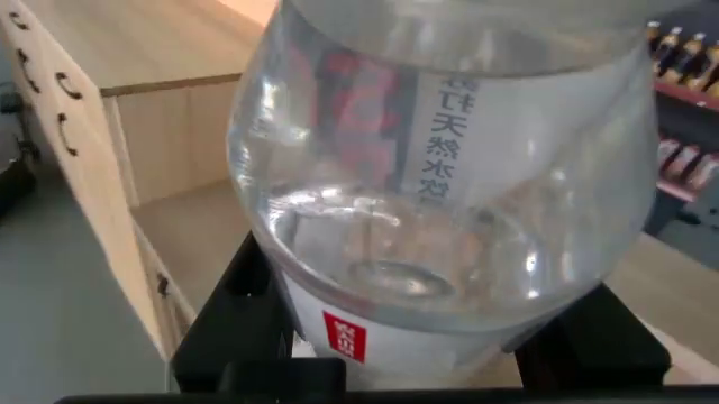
Pixel [226, 99] has a depth from the camera of 762mm.
